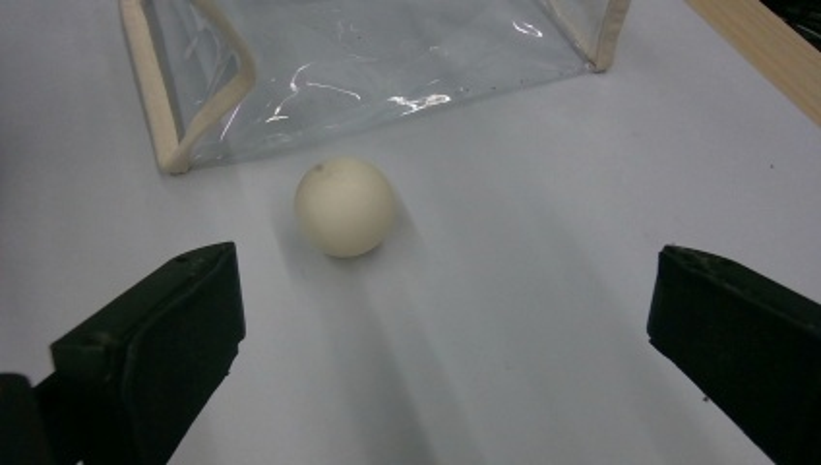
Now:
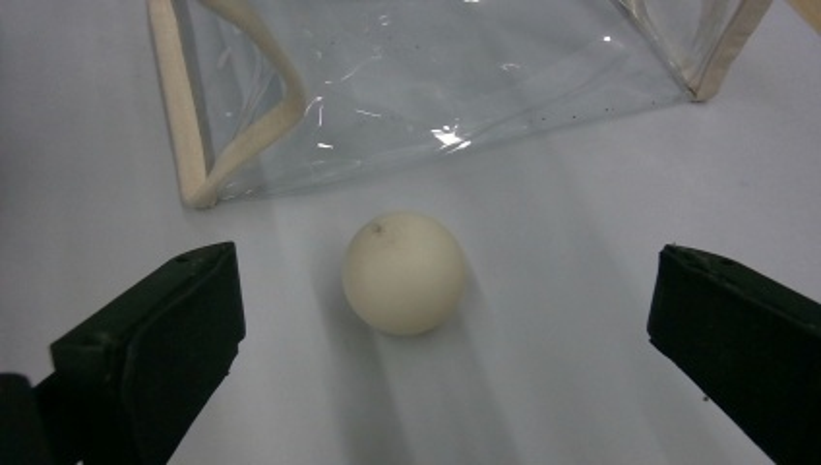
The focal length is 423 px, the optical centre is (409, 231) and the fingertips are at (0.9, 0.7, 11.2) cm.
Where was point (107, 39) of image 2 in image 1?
[86, 41]
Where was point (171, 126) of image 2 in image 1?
[146, 108]
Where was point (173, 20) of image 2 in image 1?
[144, 22]
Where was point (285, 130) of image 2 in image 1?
[242, 95]
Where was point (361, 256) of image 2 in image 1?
[305, 189]
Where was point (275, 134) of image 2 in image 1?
[234, 100]
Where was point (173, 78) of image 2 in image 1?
[146, 68]
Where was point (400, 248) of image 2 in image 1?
[336, 178]
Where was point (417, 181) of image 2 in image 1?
[360, 142]
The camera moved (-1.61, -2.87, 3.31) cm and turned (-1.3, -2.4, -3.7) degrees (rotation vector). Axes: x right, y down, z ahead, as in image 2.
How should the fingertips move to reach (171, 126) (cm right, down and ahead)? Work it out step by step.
In image 1: (146, 108)
Lens distortion: small
With the camera's turn undone = (146, 108) rotated by (1.3, 2.4, 3.7) degrees = (177, 85)
Disparity in y = 85 - 126 = -41 px
Pixels from centre = 85 - 231 = -146 px
Depth = (focal length · move down - pixels from centre · move ahead) / disparity = (423 · (-2.87) - (-146) · 3.31) / (-41) = (-1214.01 - (-483.26)) / (-41) = -730.75 / (-41) = 17.8 cm
Right of the camera = (x - centre x) · depth / focal length = (171 - 409) · 17.8 / 423 = -10.0 cm
Down from the camera = (y - centre y) · depth / focal length = (126 - 231) · 17.8 / 423 = -4.4 cm
Offset = (right, down, depth) - fingertips = (-10.0, -4.4, 17.8) - (0.9, 0.7, 11.2) = (-10.9, -5.1, 6.6) cm
Between the fingers? no
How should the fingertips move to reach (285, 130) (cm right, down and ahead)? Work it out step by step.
In image 1: (242, 95)
Lens distortion: small
With the camera's turn undone = (242, 95) rotated by (1.3, 2.4, 3.7) degrees = (270, 77)
Disparity in y = 77 - 130 = -53 px
Pixels from centre = 77 - 231 = -154 px
Depth = (focal length · move down - pixels from centre · move ahead) / disparity = (423 · (-2.87) - (-154) · 3.31) / (-53) = (-1214.01 - (-509.74)) / (-53) = -704.27 / (-53) = 13.3 cm
Right of the camera = (x - centre x) · depth / focal length = (285 - 409) · 13.3 / 423 = -3.9 cm
Down from the camera = (y - centre y) · depth / focal length = (130 - 231) · 13.3 / 423 = -3.2 cm
Offset = (right, down, depth) - fingertips = (-3.9, -3.2, 13.3) - (0.9, 0.7, 11.2) = (-4.8, -3.9, 2.1) cm
Between the fingers? no
